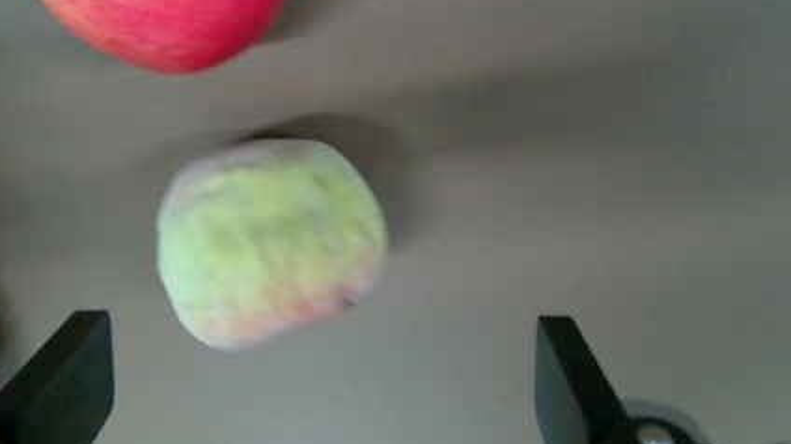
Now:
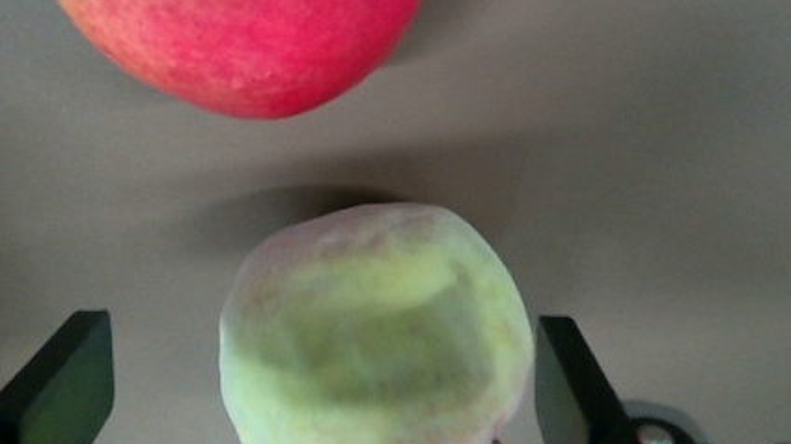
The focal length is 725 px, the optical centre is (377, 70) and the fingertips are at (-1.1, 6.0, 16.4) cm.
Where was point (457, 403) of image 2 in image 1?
[312, 267]
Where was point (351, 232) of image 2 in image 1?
[243, 156]
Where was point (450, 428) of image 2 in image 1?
[305, 282]
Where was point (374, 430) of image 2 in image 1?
[254, 282]
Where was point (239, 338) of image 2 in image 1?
[168, 227]
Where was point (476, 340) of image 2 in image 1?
[329, 228]
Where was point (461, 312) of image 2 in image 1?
[319, 209]
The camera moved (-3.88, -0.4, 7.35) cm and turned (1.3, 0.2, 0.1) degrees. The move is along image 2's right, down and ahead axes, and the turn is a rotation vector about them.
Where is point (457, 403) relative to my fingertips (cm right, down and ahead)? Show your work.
Same point in image 1: (312, 267)
Lens distortion: small
Without the rotation = (312, 267) rotated by (-1.3, -0.2, -0.1) degrees = (309, 285)
Shift in x = 309 - 457 = -148 px
Pixels from centre = 309 - 377 = -68 px
Depth = (focal length · move right - pixels from centre · move ahead) / shift = (725 · (-3.88) - (-68) · 7.35) / (-148) = (-2813 - (-499.8)) / (-148) = -2313.2 / (-148) = 15.6 cm
Right of the camera = (x - centre x) · depth / focal length = (457 - 377) · 15.6 / 725 = 1.7 cm
Down from the camera = (y - centre y) · depth / focal length = (403 - 70) · 15.6 / 725 = 7.2 cm
Offset = (right, down, depth) - fingertips = (1.7, 7.2, 15.6) - (-1.1, 6.0, 16.4) = (2.8, 1.2, -0.8) cm
Would closing now pinch that exact spot? maybe
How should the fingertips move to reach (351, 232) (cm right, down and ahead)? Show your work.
Same point in image 1: (243, 156)
Lens distortion: small
Without the rotation = (243, 156) rotated by (-1.3, -0.2, -0.1) degrees = (240, 173)
Shift in x = 240 - 351 = -111 px
Pixels from centre = 240 - 377 = -137 px
Depth = (focal length · move right - pixels from centre · move ahead) / shift = (725 · (-3.88) - (-137) · 7.35) / (-111) = (-2813 - (-1006.95)) / (-111) = -1806.05 / (-111) = 16.3 cm
Right of the camera = (x - centre x) · depth / focal length = (351 - 377) · 16.3 / 725 = -0.6 cm
Down from the camera = (y - centre y) · depth / focal length = (232 - 70) · 16.3 / 725 = 3.6 cm
Offset = (right, down, depth) - fingertips = (-0.6, 3.6, 16.3) - (-1.1, 6.0, 16.4) = (0.5, -2.4, -0.1) cm
Would closing now pinch that exact spot? no
